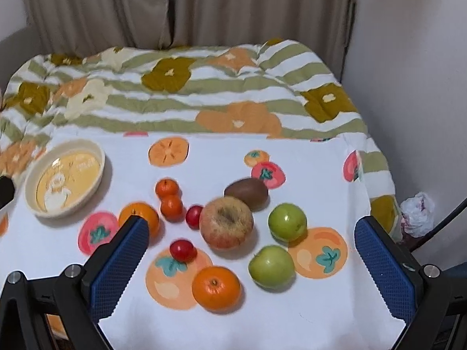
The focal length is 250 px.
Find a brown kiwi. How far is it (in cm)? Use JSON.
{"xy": [246, 193], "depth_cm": 35.6}
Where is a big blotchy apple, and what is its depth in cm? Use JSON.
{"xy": [226, 222], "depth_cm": 28.9}
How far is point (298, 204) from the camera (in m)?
0.382
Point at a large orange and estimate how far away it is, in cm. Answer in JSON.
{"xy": [216, 287], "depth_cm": 24.0}
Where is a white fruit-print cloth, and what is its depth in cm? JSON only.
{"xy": [289, 326], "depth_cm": 23.9}
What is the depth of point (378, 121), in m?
1.046
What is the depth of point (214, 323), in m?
0.241
